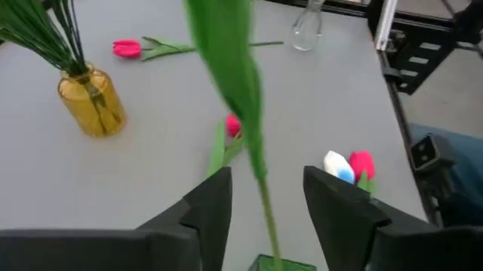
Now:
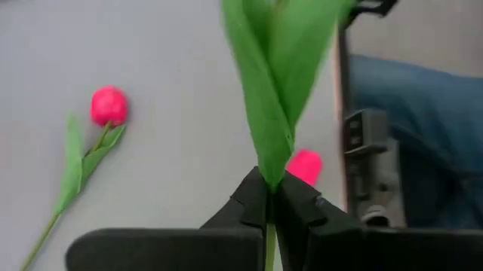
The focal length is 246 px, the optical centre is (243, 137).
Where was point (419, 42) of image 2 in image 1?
[435, 127]
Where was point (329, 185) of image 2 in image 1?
[407, 195]
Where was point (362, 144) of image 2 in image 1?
[432, 158]
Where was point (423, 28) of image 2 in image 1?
[436, 116]
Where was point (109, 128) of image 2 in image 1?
[237, 137]
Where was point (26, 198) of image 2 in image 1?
[176, 179]
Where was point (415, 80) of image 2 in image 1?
[449, 142]
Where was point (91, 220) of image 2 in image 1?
hidden
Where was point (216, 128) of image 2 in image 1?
[312, 146]
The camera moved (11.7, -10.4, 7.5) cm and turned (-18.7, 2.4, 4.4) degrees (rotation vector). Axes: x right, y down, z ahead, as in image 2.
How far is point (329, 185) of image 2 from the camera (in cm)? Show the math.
Match in image 1: (407, 195)
Lens distortion: small
Without the rotation = (407, 195) rotated by (18.7, -2.4, -4.4) degrees = (391, 101)
Disparity in y = 101 − 185 = -84 px
Pixels from centre = 101 − 137 = -36 px
Depth = (focal length × move down − pixels from centre × move ahead) ÷ disparity = (246 × (-10.4) − (-36) × 7.5) ÷ (-84) = (-2558.4 − (-270)) ÷ (-84) = -2288.4 ÷ (-84) = 27.2 cm
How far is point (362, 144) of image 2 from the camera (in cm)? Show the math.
Match in image 1: (432, 158)
Lens distortion: small
Without the rotation = (432, 158) rotated by (18.7, -2.4, -4.4) degrees = (420, 63)
Disparity in y = 63 − 144 = -81 px
Pixels from centre = 63 − 137 = -74 px
Depth = (focal length × move down − pixels from centre × move ahead) ÷ disparity = (246 × (-10.4) − (-74) × 7.5) ÷ (-81) = (-2558.4 − (-555)) ÷ (-81) = -2003.4 ÷ (-81) = 24.7 cm
